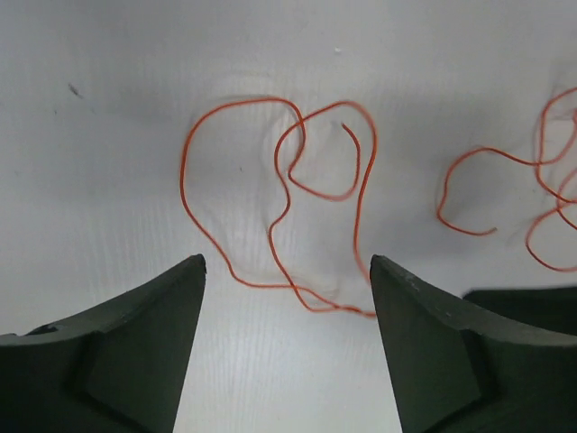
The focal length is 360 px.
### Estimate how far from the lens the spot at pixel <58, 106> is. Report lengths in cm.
approx. 17 cm

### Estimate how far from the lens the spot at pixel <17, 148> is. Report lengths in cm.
approx. 17 cm

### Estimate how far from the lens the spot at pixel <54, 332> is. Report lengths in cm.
approx. 7 cm

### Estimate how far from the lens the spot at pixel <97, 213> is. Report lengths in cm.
approx. 19 cm

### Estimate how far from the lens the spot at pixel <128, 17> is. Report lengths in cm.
approx. 16 cm

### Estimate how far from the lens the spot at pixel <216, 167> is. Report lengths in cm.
approx. 20 cm

